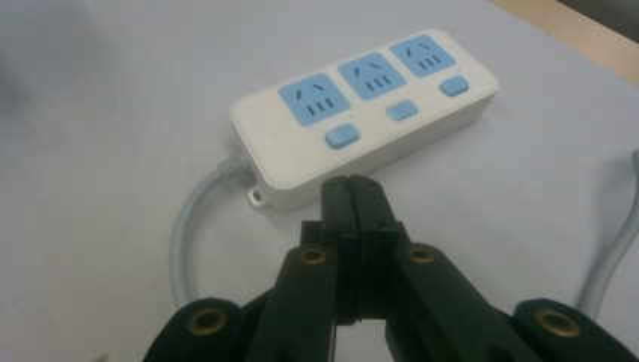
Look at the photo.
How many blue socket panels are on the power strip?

There are three blue socket panels.

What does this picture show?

It shows a black gripper in front of a white and blue power strip on a light surface.

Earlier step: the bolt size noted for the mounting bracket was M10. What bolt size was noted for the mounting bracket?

M10

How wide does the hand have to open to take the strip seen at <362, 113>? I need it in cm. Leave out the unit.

7.3

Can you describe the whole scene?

A white power strip with blue socket panels and blue switches lies on a pale surface, with a grey cable coming out of one end. A black gripper reaches in from the bottom of the view, with its jaws in front of the strip. Part of a grey cable is also visible at the right edge.

